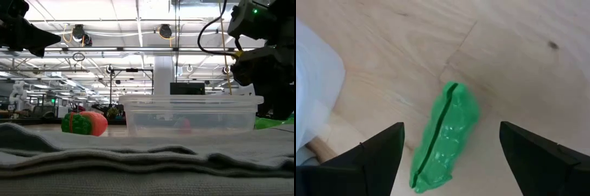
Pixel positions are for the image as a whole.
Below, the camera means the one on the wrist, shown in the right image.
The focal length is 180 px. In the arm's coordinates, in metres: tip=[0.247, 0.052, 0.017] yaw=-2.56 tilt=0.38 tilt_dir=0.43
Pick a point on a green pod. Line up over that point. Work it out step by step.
Green pod: pixel (446, 135)
Where the gripper would land: (451, 129)
Error right in the picture ≈ -0.002 m
Error up in the picture ≈ -0.006 m
Picture right, in the arm's axes = (cos(yaw), sin(yaw)) = (cos(-2.56), sin(-2.56)) = (-0.836, -0.549)
Picture up, in the arm's axes = (-sin(yaw), cos(yaw)) = (0.549, -0.836)
Move = error right × picture right + error up × picture up = -0.002 × (-0.836, -0.549) + (-0.006) × (0.549, -0.836) = (-0.002, 0.006) m
Target = tip + move = (0.247, 0.052) + (-0.002, 0.006) = (0.245, 0.058) m
Length of the move = √((-0.002)² + 0.006²) = 0.006 m
Lined up before moving (within 0.02 m)? 0.006 < 0.02, so yes
